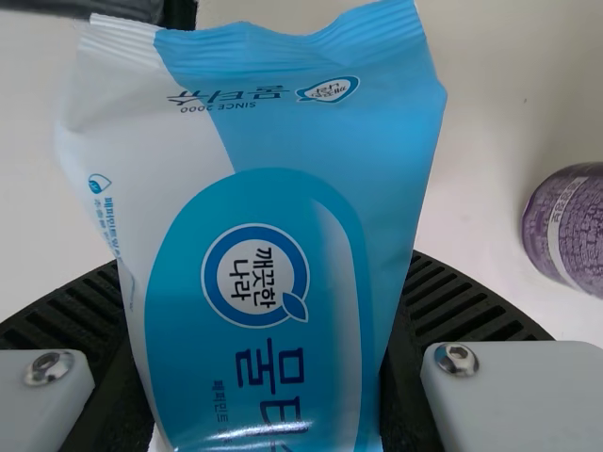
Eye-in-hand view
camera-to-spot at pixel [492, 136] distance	16.8 cm
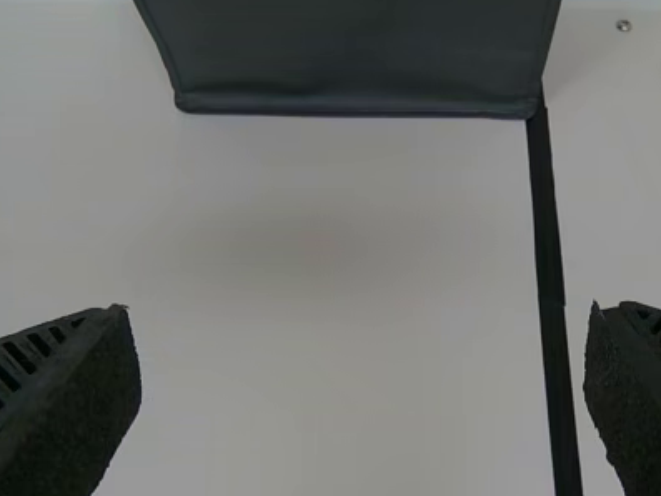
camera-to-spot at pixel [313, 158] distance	53.0 cm
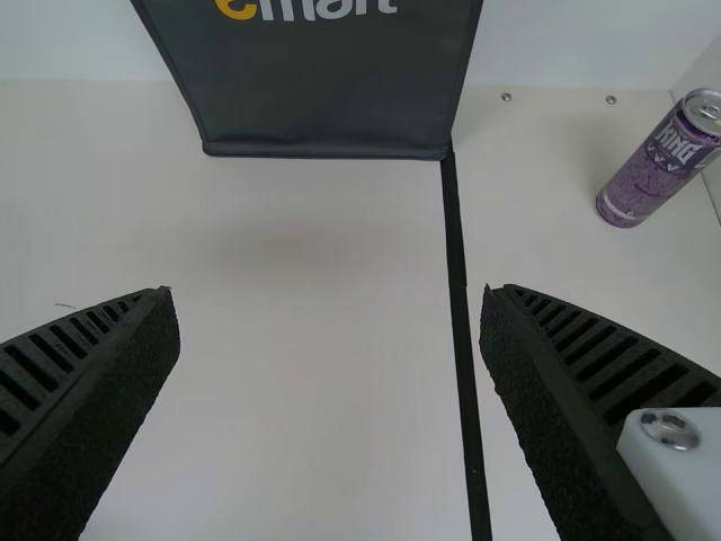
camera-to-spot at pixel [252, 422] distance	40.7 cm
